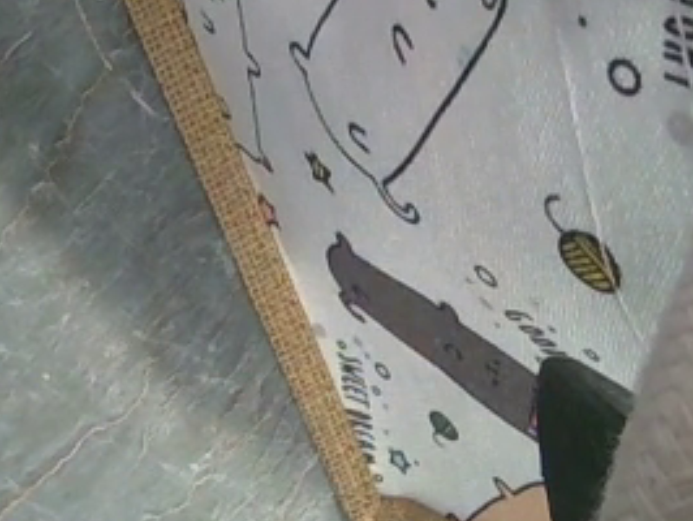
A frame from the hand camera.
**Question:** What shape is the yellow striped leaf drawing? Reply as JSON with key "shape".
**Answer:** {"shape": "oval"}

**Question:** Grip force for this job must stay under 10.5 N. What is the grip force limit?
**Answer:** Under 10.5 N

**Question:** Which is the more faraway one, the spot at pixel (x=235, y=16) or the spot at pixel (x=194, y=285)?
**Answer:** spot at pixel (x=194, y=285)

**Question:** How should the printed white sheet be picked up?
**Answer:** Pinch it gently at its woven tan border and lift slowly so it doesn't crease or snag.

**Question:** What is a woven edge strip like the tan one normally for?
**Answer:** It normally finishes and protects the edge of a material so it doesn't fray.

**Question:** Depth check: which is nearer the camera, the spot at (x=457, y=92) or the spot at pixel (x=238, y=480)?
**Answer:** spot at (x=457, y=92)

